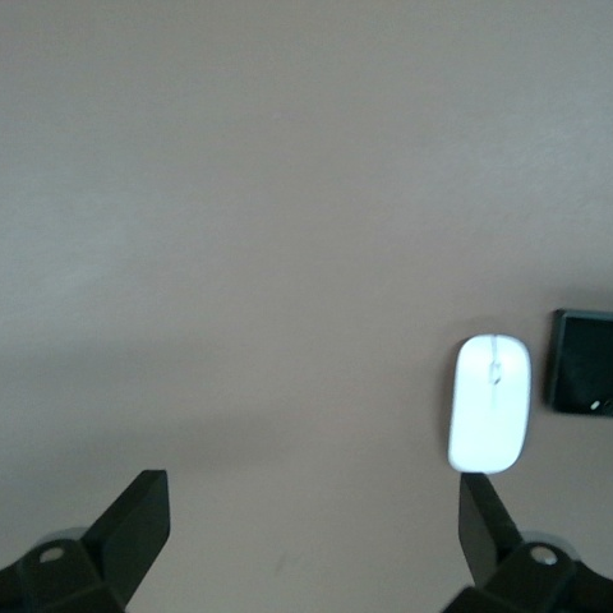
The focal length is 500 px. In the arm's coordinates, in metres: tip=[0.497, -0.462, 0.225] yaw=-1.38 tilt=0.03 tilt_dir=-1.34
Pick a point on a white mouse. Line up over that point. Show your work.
White mouse: at (492, 376)
Spot straight below the gripper: (323, 365)
Offset right in the picture ≈ 0.128 m
Offset up in the picture ≈ -0.006 m
Picture right, in the arm's axes = (cos(yaw), sin(yaw)) = (cos(-1.38), sin(-1.38)) = (0.190, -0.982)
Picture up, in the arm's axes = (-sin(yaw), cos(yaw)) = (0.982, 0.190)
Move = offset right × picture right + offset up × picture up = 0.128 × (0.190, -0.982) + (-0.006) × (0.982, 0.190) = (0.018, -0.127) m
New position = tip + move = (0.497, -0.462) + (0.018, -0.127) = (0.515, -0.589) m
Distance to move = √(0.018² + (-0.127)²) = 0.128 m
Lined up before moving (within 0.02 m)? 0.128 ≥ 0.02, so no
